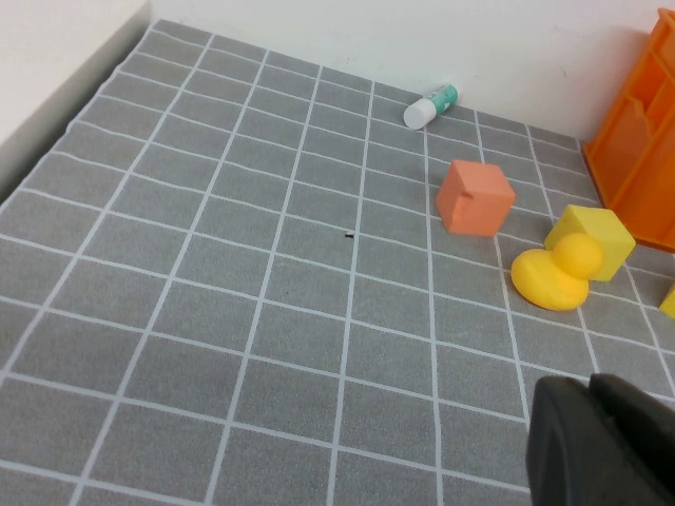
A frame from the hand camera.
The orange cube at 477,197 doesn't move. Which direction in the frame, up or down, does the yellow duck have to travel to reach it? Up.
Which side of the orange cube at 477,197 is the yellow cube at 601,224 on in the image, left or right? Right.
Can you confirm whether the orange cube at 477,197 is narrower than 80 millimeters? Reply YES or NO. YES.
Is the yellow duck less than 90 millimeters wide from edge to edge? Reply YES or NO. YES.
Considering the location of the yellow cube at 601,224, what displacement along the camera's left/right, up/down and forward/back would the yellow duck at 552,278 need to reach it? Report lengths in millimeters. Right: 37 millimeters, up: 35 millimeters, forward: 16 millimeters.
